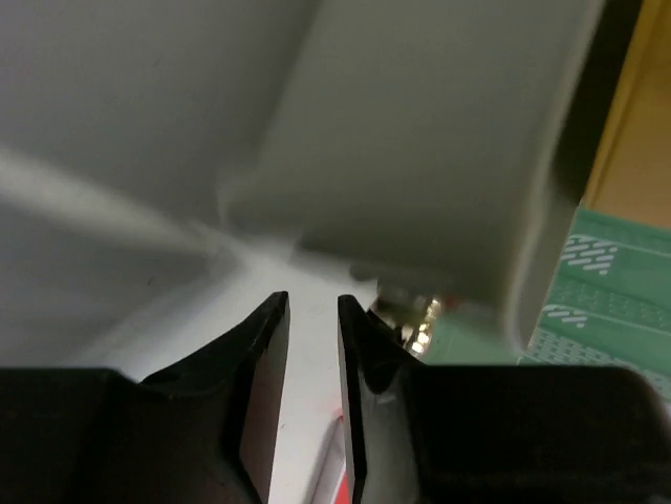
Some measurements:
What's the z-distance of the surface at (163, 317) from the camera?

about 0.135 m

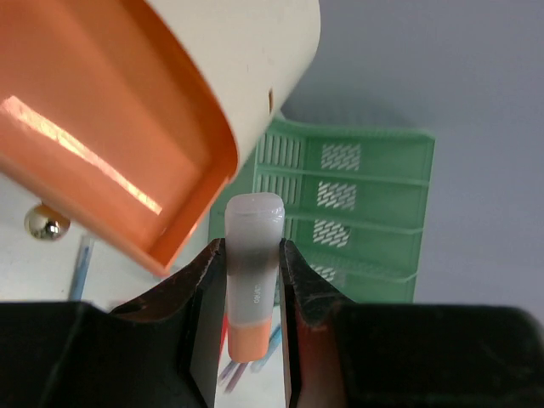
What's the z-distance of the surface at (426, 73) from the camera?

about 0.471 m

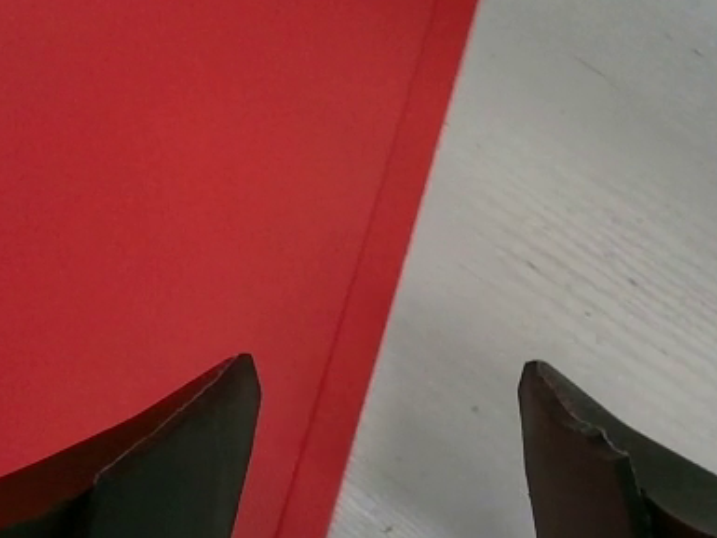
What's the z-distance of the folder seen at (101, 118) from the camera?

about 0.236 m

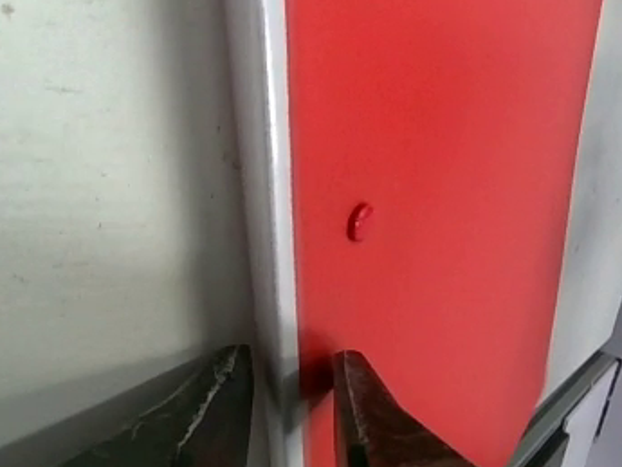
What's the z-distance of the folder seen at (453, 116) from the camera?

about 0.197 m

